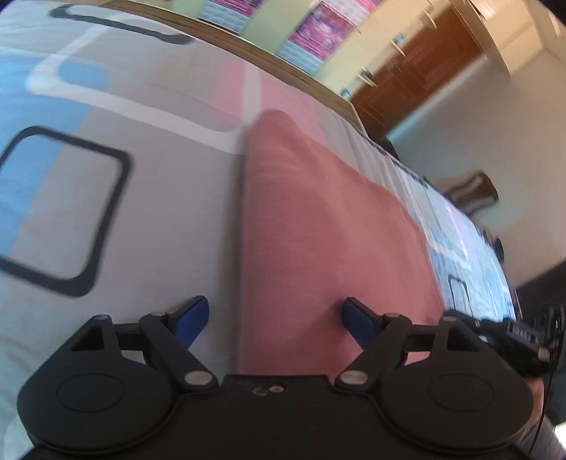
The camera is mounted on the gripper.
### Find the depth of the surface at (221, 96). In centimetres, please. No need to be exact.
24 centimetres

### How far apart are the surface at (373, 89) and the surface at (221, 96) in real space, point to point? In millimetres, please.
2996 millimetres

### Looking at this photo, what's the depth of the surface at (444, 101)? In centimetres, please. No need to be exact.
239 centimetres

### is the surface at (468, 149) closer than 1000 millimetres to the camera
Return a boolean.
False

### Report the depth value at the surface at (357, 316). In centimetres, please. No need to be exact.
13 centimetres

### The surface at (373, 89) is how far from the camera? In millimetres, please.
2500 millimetres

